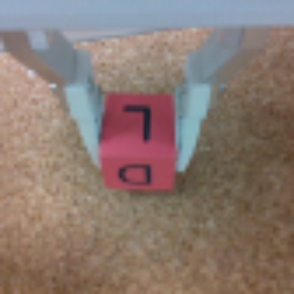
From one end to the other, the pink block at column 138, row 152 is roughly 4.7 cm.
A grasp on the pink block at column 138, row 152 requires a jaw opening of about 3.3 cm.
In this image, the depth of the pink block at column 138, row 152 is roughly 17.1 cm.
